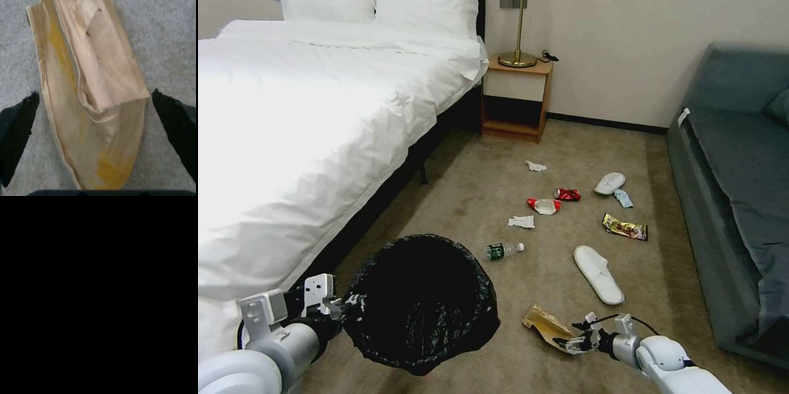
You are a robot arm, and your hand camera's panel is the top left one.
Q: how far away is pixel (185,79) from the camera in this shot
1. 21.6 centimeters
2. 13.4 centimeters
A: 2
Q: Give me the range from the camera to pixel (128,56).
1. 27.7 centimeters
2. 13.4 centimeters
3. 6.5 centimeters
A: 2
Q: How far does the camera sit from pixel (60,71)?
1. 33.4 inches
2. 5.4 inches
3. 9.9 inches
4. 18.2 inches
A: 2
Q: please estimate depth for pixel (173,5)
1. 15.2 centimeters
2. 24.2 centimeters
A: 1
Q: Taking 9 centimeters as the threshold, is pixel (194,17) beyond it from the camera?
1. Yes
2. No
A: 1
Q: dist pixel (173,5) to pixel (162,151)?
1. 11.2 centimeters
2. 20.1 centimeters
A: 1
